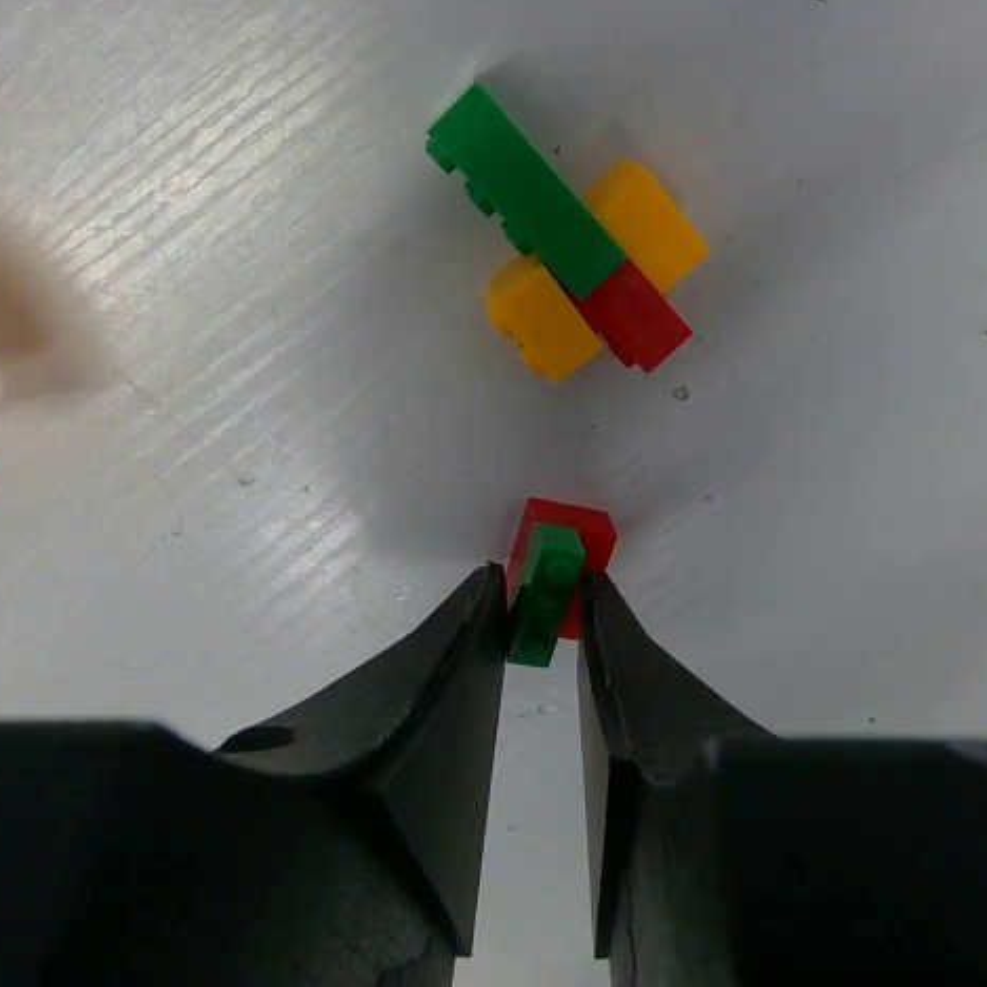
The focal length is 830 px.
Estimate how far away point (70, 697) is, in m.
0.16
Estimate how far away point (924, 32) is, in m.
0.13
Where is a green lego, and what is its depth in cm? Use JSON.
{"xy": [474, 139], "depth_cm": 11.0}
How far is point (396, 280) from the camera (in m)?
0.13
